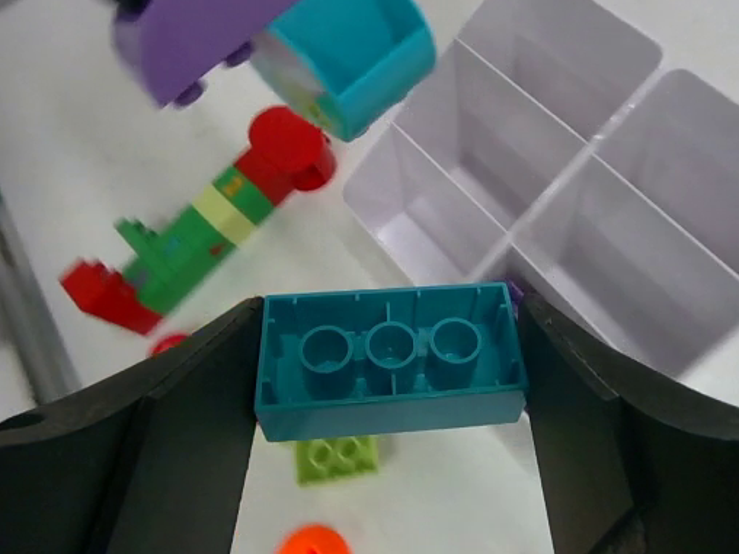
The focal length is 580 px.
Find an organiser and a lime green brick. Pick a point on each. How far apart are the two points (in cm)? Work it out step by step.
Organiser: pixel (589, 173), depth ≈ 26.9 cm
Lime green brick: pixel (346, 457), depth ≈ 31.8 cm
Gap across the image ≈ 19.4 cm
Depth gap = 31.8 − 26.9 = 4.9 cm
Total distance = √(gap across the image² + depth gap²) = √(19.4² + 4.9²) = 20.0 cm
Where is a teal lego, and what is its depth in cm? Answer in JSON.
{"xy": [349, 50], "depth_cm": 14.9}
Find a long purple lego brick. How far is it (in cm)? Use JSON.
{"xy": [201, 23], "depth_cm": 13.1}
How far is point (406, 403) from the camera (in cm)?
13.2
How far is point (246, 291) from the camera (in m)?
0.39
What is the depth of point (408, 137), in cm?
30.7
